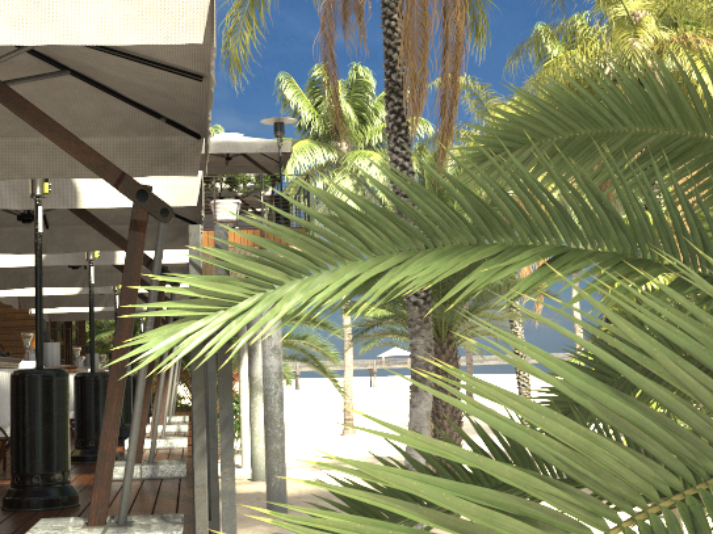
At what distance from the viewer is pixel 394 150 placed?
714 inches

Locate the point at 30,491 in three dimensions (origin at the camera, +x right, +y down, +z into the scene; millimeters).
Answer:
(-1672, 1152, 5932)

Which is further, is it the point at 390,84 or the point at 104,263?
the point at 390,84

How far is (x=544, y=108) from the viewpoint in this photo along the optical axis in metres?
3.76

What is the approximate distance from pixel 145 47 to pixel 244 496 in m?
19.6

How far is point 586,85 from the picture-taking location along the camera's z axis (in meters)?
20.4

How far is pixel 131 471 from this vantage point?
455cm

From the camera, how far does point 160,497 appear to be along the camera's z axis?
6.36 m

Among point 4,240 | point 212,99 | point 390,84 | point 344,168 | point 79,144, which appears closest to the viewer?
point 212,99

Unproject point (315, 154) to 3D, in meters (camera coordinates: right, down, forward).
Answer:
(-1.69, -4.66, 47.84)

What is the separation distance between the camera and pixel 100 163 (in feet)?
15.2

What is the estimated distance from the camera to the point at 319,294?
93.8 inches

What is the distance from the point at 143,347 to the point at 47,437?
3.69 metres

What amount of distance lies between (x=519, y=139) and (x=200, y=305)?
5.27ft

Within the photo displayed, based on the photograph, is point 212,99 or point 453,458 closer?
point 453,458

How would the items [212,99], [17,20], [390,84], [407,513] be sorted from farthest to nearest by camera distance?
[390,84]
[212,99]
[17,20]
[407,513]

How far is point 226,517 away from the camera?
2.61 m

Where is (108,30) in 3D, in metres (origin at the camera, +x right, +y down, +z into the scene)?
(-0.76, -0.72, 3.51)

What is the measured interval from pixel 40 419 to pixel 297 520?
204 inches

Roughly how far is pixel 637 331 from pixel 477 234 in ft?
3.97

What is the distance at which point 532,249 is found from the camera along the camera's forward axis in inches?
95.8

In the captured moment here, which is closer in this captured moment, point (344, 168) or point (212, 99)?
point (212, 99)

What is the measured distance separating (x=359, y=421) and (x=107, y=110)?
2180 inches
